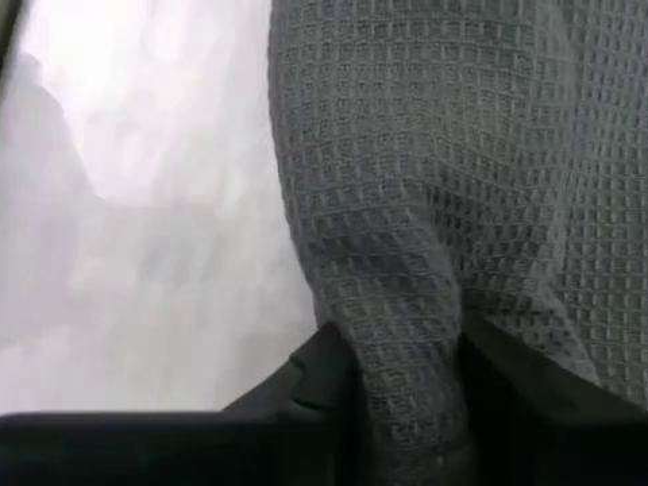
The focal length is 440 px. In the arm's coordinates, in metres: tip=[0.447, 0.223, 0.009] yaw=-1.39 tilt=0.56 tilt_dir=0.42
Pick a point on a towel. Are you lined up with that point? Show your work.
Towel: at (398, 311)
Spot straight below the gripper: (406, 318)
Gap right in the image ≈ 0.000 m
Gap up in the image ≈ 0.001 m
Image right, in the arm's axes = (cos(yaw), sin(yaw)) = (cos(-1.39), sin(-1.39)) = (0.180, -0.984)
Image up, in the arm's axes = (-sin(yaw), cos(yaw)) = (0.984, 0.180)
Move = gap right × image right + gap up × image up = 0.000 × (0.180, -0.984) + 0.001 × (0.984, 0.180) = (0.001, 0.000) m
Target = tip + move = (0.447, 0.223) + (0.001, 0.000) = (0.448, 0.223) m
Distance to move = √(0.001² + 0.000²) = 0.001 m
Lined up (within 0.02 m)? 0.001 < 0.02, so yes
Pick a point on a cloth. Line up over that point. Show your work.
Cloth: at (398, 358)
Spot straight below the gripper: (406, 318)
Gap right in the image ≈ 0.000 m
Gap up in the image ≈ -0.008 m
Image right, in the arm's axes = (cos(yaw), sin(yaw)) = (cos(-1.39), sin(-1.39)) = (0.180, -0.984)
Image up, in the arm's axes = (-sin(yaw), cos(yaw)) = (0.984, 0.180)
Move = gap right × image right + gap up × image up = 0.000 × (0.180, -0.984) + (-0.008) × (0.984, 0.180) = (-0.008, -0.001) m
Target = tip + move = (0.447, 0.223) + (-0.008, -0.001) = (0.439, 0.222) m
Distance to move = √((-0.008)² + (-0.001)²) = 0.008 m
Already lined up (within 0.02 m)? 0.008 < 0.02, so yes
